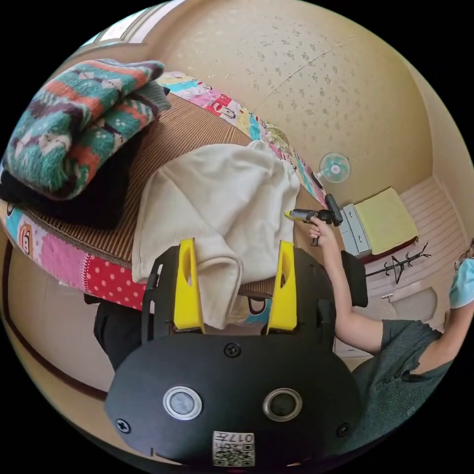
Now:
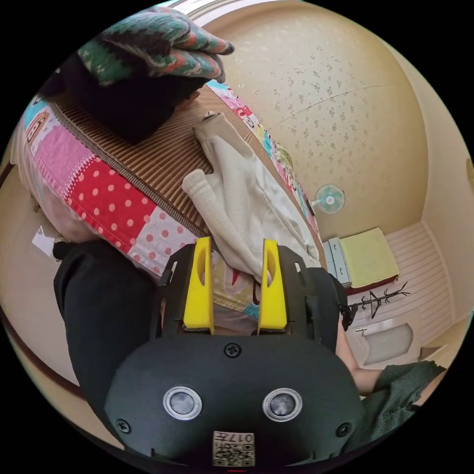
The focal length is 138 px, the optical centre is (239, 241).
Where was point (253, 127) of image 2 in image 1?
[234, 117]
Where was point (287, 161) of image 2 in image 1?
[280, 139]
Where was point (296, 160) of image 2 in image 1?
[290, 134]
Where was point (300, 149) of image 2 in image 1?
[292, 123]
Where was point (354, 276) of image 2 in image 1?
[373, 242]
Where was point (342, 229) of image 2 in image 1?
[355, 195]
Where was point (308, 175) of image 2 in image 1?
[307, 147]
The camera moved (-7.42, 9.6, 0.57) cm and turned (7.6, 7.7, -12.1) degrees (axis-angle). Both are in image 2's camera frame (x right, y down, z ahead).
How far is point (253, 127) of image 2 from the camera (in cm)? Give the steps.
Same point in image 1: (234, 117)
Lens distortion: too large to triangulate
Depth ≈ 84.3 cm
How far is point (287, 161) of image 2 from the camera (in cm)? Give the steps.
Same point in image 1: (280, 139)
Lens distortion: too large to triangulate
Depth ≈ 122.7 cm
